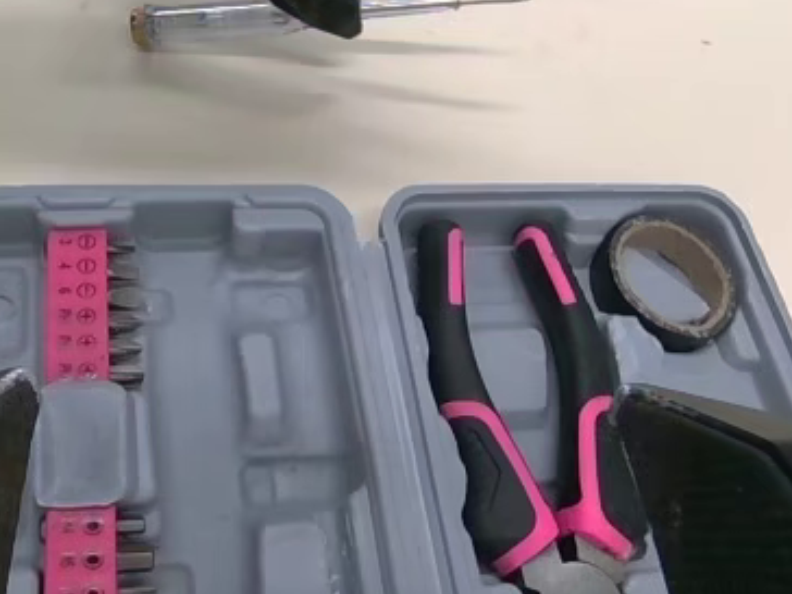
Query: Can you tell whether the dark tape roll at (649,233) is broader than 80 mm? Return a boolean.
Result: False
